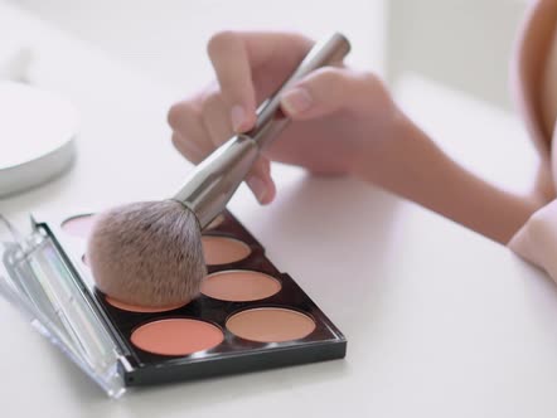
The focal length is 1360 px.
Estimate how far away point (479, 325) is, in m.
0.593
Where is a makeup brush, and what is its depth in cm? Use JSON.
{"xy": [177, 222], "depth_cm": 57.2}
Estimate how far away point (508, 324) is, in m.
0.596
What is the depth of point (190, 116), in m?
0.691
